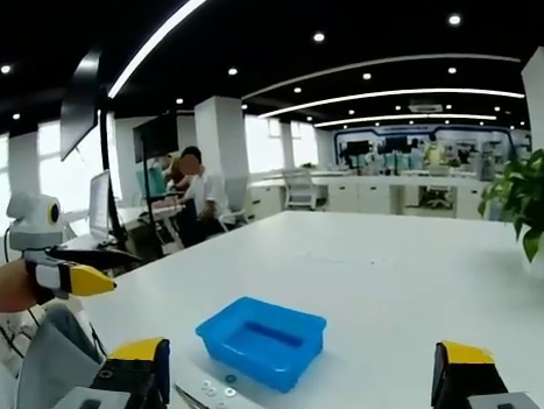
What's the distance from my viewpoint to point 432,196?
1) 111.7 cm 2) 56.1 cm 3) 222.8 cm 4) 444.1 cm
4

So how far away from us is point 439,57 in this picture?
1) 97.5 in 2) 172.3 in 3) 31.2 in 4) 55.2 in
1

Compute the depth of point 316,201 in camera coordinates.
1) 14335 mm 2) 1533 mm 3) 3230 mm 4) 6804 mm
3

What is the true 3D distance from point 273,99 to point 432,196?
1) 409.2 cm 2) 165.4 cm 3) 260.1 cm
1

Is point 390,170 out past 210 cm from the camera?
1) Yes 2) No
1

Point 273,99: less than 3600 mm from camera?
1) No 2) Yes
1

